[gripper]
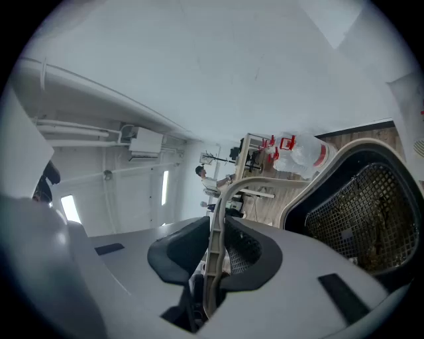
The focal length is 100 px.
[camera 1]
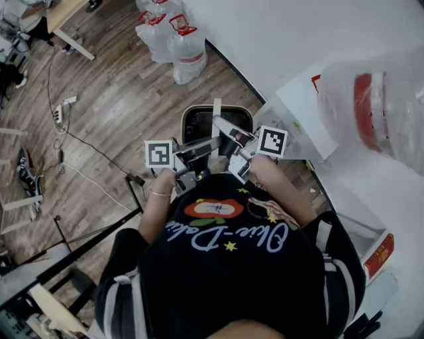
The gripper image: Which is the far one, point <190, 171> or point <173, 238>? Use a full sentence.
In terms of distance to the camera, between point <190, 171> and point <173, 238> the larger belongs to point <190, 171>.
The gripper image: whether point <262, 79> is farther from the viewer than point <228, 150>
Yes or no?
No.
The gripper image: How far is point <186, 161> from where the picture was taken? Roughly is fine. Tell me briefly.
The camera is separated from point <186, 161> by 3.7 meters.
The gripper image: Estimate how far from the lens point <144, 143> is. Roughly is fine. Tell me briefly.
Point <144, 143> lies at roughly 1.9 meters from the camera.
